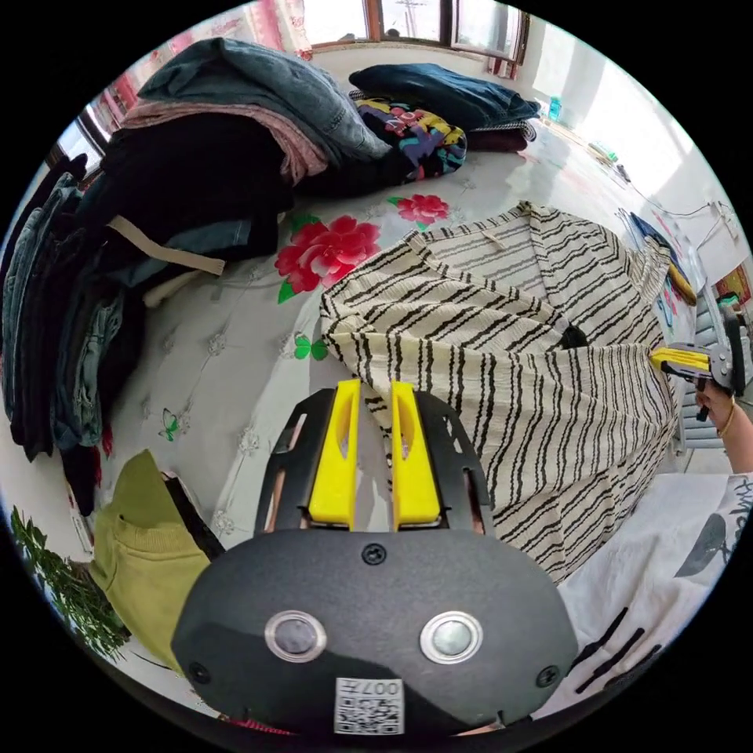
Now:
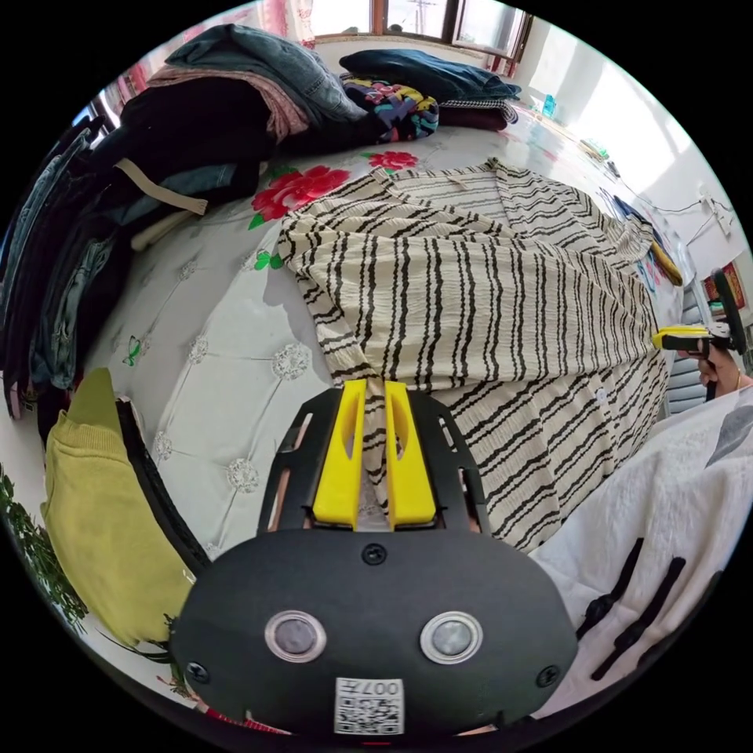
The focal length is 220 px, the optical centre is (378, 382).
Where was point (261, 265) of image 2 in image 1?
[302, 353]
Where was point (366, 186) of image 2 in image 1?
[403, 257]
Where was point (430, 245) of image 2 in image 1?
[479, 344]
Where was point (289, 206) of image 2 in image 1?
[320, 275]
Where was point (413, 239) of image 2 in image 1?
[460, 334]
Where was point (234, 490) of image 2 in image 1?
hidden
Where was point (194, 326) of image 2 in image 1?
[238, 415]
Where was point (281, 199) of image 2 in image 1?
[309, 263]
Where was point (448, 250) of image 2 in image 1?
[493, 349]
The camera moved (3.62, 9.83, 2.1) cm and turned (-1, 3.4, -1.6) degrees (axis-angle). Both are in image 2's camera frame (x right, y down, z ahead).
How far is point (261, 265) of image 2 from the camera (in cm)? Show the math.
Match in image 1: (302, 353)
Lens distortion: too large to triangulate
Depth by eye ~ 21.7 cm
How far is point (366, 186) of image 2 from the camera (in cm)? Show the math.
Match in image 1: (403, 257)
Lens distortion: too large to triangulate
Depth by eye ~ 22.3 cm
